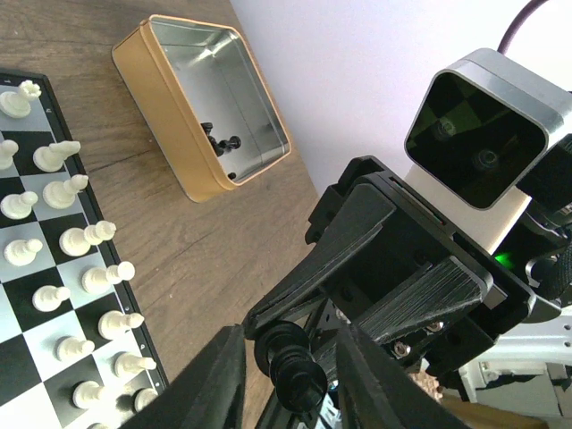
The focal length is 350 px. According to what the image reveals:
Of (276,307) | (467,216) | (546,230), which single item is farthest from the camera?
(546,230)

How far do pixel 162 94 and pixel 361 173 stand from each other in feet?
0.81

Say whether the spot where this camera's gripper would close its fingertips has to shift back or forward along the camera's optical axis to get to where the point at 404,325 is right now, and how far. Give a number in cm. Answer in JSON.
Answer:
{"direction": "forward", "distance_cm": 2.6}

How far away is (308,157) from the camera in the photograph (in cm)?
72.2

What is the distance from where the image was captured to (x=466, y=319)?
14.9cm

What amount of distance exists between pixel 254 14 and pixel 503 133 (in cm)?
65.6

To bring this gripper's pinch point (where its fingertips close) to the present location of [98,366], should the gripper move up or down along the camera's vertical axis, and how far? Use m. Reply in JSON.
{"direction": "down", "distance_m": 0.067}

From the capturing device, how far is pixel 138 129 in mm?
348

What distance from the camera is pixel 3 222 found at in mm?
212

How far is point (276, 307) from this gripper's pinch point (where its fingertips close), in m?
0.02

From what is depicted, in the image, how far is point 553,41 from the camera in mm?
508

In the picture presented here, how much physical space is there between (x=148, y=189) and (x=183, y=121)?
0.07m

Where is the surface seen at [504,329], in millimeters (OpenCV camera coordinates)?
(90, 47, 145)

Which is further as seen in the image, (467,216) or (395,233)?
(467,216)

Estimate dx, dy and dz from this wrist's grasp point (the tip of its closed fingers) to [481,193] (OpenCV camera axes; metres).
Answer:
(0.069, -0.043, 0.032)

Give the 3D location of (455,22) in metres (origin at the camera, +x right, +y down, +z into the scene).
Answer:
(0.265, -0.311, 0.553)

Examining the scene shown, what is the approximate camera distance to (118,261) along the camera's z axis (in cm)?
27.4

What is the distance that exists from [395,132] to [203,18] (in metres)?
0.38

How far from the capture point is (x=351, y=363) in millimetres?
72

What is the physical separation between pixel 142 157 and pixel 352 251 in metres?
0.28

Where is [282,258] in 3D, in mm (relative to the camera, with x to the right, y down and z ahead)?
(-10, 60, 511)

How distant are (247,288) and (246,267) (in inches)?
1.00

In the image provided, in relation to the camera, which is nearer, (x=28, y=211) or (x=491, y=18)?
(x=28, y=211)

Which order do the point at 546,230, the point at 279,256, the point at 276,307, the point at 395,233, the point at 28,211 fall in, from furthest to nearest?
1. the point at 279,256
2. the point at 28,211
3. the point at 546,230
4. the point at 395,233
5. the point at 276,307

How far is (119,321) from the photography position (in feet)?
0.80

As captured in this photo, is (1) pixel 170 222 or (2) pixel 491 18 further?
(2) pixel 491 18

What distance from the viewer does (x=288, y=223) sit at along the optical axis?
553mm
